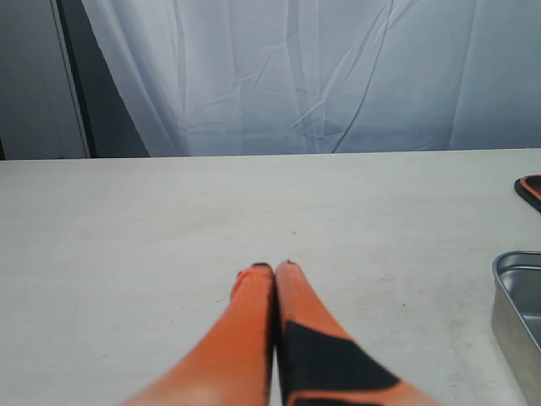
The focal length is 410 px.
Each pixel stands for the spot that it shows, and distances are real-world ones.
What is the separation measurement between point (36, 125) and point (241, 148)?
1.345 feet

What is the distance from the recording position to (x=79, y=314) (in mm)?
384

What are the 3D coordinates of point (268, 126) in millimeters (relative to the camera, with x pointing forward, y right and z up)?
(770, -2, 107)

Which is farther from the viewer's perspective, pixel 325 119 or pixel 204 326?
pixel 325 119

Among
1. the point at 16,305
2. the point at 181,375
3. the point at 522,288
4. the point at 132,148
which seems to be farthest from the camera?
the point at 132,148

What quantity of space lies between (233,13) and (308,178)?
0.30m

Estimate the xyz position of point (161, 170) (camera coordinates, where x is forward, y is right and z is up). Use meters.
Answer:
(0.651, -0.168, 0.022)

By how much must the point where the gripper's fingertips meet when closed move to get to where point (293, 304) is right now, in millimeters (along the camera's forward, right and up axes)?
(-29, 4, 6)

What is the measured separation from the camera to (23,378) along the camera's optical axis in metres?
0.32

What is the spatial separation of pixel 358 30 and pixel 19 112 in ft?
2.15

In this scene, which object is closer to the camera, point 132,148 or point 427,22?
point 427,22

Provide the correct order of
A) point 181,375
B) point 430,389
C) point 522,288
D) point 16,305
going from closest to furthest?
point 181,375 < point 430,389 < point 522,288 < point 16,305

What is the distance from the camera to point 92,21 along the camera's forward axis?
28.09 inches

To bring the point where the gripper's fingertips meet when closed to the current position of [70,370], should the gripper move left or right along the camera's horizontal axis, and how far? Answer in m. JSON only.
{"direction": "left", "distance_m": 0.157}

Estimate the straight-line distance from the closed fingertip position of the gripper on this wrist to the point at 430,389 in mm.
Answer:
257

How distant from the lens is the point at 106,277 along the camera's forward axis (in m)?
0.43

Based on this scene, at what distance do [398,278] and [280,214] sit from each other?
16.9 centimetres

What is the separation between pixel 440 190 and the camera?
0.59 meters

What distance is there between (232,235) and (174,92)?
36.1 cm

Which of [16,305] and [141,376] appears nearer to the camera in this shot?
[141,376]

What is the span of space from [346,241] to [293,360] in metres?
0.42

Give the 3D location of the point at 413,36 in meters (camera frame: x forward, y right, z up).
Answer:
(0.710, 0.244, 0.249)

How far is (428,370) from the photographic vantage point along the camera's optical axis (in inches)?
12.89

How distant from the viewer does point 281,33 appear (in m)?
0.70

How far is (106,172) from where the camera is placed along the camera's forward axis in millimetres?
646

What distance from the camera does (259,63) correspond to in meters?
0.72

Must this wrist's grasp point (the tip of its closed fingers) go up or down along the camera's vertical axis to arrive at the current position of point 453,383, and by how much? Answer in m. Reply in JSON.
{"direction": "down", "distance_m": 0.118}
